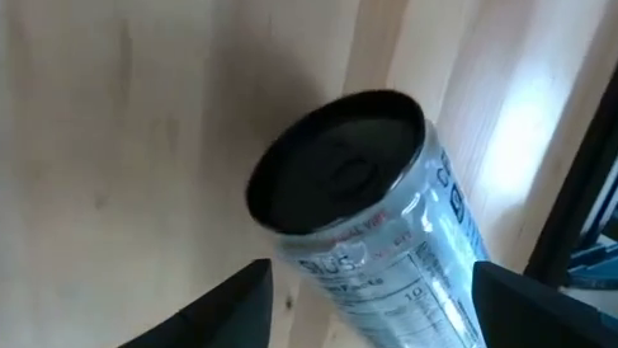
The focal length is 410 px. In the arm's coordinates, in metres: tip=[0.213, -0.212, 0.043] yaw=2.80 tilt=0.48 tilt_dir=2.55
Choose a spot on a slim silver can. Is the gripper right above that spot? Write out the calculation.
Slim silver can: pixel (388, 269)
Going straight down, the gripper lands at: (384, 277)
Error right in the picture ≈ -0.003 m
Error up in the picture ≈ 0.008 m
Picture right, in the arm's axes = (cos(yaw), sin(yaw)) = (cos(2.80), sin(2.80)) = (-0.942, 0.335)
Picture up, in the arm's axes = (-sin(yaw), cos(yaw)) = (-0.335, -0.942)
Move = error right * picture right + error up * picture up = -0.003 * (-0.942, 0.335) + 0.008 * (-0.335, -0.942) = (0.000, -0.009) m
Target = tip + move = (0.213, -0.212) + (0.000, -0.009) = (0.213, -0.221) m
Distance to move = sqrt(0.000^2 + (-0.009)^2) = 0.009 m
Lined up (within 0.02 m)? 0.009 < 0.02, so yes
